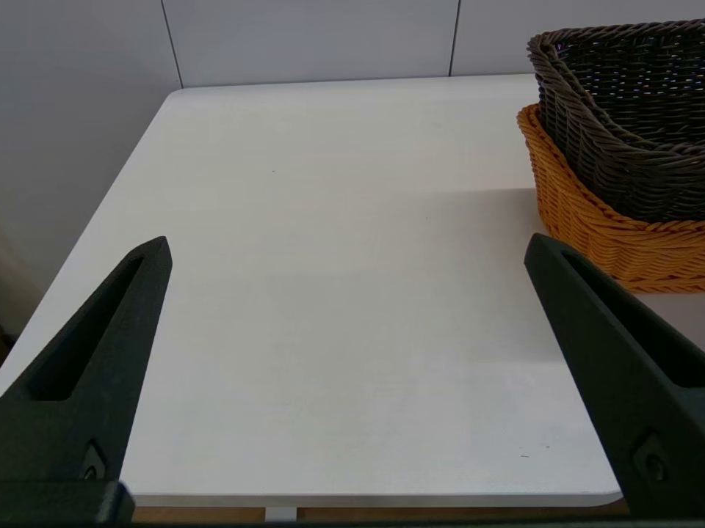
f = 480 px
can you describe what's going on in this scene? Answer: a mostly empty white table sits against pale grey panels, with two black gripper fingers reaching in from the left and right. on the right side there are two woven baskets, a dark brown one resting in an orange one.
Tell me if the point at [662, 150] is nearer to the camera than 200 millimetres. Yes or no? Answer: no
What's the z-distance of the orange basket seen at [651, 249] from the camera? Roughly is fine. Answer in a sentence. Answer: I'd estimate 328 millimetres.
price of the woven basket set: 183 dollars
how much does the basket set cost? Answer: 183 dollars
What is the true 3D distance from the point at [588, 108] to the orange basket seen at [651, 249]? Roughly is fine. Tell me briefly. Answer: roughly 104 millimetres
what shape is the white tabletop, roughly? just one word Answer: rectangular
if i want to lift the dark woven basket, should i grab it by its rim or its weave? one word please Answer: rim
